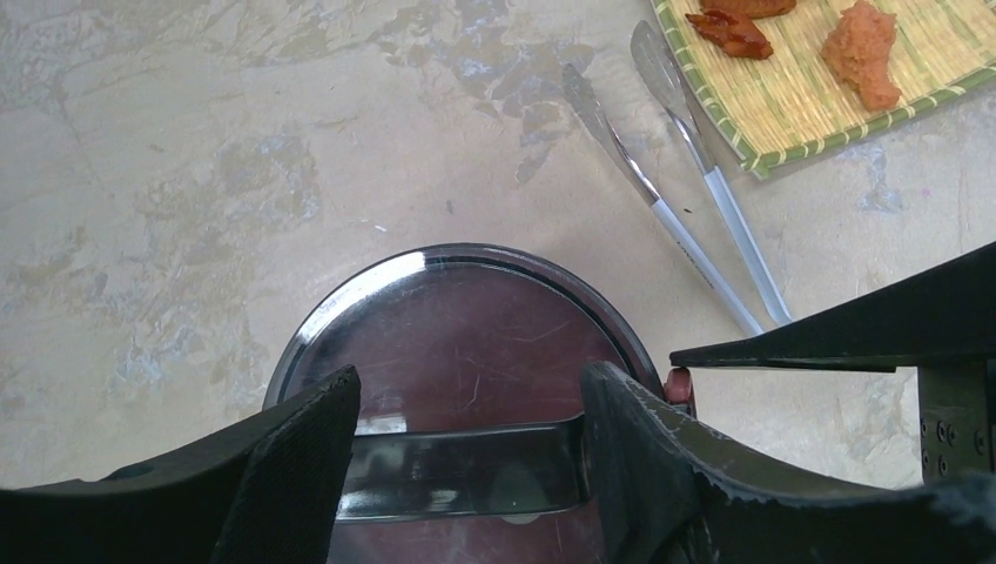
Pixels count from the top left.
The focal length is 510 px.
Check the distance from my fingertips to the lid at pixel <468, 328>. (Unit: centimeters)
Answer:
2.6 centimeters.
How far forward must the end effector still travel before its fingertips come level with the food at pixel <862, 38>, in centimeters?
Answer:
25.2 centimeters.
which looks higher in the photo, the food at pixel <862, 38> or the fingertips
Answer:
The food at pixel <862, 38>.
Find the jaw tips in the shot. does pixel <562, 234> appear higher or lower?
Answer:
Higher.
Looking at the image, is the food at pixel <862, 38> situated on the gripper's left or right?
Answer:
Right.
